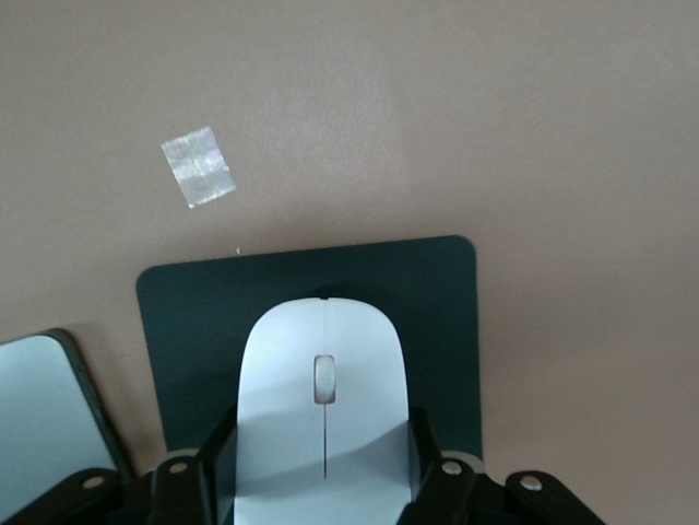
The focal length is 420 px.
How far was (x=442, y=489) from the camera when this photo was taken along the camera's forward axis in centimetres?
10.4

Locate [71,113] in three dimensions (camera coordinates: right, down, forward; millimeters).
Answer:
(-122, -67, 181)

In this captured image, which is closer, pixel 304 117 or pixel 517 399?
pixel 304 117

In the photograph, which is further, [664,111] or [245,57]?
[664,111]

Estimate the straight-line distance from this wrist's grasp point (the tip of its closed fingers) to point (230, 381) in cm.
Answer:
6.5

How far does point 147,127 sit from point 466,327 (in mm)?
176

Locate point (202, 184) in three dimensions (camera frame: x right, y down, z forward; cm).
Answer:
(-6.8, -3.8, 19.1)

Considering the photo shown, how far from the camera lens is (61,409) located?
0.192 metres

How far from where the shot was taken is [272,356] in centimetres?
14.6

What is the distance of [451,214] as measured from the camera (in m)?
0.203

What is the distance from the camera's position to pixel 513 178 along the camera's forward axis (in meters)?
0.203

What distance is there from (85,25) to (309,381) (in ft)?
0.570

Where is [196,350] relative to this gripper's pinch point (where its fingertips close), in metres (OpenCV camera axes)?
(-0.065, -0.022, 0.039)

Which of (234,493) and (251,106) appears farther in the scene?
(251,106)

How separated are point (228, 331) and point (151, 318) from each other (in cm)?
3.6

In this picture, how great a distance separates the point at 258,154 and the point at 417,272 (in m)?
0.093

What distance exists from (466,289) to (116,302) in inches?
6.59

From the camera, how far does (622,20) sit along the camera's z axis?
0.639 ft

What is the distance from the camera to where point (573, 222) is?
0.687ft

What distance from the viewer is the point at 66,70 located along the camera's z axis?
17.8 cm

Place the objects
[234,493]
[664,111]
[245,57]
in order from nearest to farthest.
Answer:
[234,493] < [245,57] < [664,111]

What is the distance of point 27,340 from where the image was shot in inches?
7.32

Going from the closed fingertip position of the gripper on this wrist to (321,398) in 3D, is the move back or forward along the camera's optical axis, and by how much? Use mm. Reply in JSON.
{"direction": "back", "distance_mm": 21}

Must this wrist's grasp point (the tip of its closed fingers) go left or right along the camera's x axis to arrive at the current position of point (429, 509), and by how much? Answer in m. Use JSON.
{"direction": "right", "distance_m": 0.027}

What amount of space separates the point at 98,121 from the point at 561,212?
219 mm

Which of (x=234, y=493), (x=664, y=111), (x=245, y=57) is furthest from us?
(x=664, y=111)

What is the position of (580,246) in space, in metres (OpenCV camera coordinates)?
(0.114, -0.010, 0.212)
